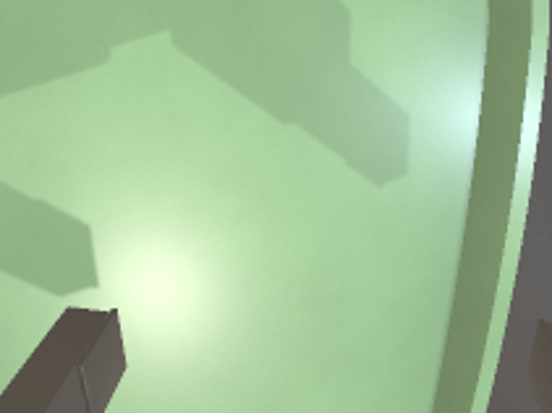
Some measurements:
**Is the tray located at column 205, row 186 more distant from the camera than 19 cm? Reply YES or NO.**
NO

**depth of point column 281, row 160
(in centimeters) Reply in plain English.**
The distance between the lens and point column 281, row 160 is 15.4 cm.

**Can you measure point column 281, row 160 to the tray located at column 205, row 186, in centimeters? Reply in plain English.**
A string stretched from point column 281, row 160 to the tray located at column 205, row 186 would measure 2.1 cm.

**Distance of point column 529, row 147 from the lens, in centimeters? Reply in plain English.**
From where the picture was taken, point column 529, row 147 is about 15.9 cm away.

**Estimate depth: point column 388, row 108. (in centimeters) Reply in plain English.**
The range from the camera to point column 388, row 108 is 16.1 cm.

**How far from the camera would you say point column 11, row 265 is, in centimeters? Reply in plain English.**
The distance from the camera to point column 11, row 265 is 13.7 cm.

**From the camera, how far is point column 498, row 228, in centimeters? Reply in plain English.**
The depth of point column 498, row 228 is 16.8 cm.

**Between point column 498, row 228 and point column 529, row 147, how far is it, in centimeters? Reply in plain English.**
The vector from point column 529, row 147 to point column 498, row 228 has a length of 2.6 cm.

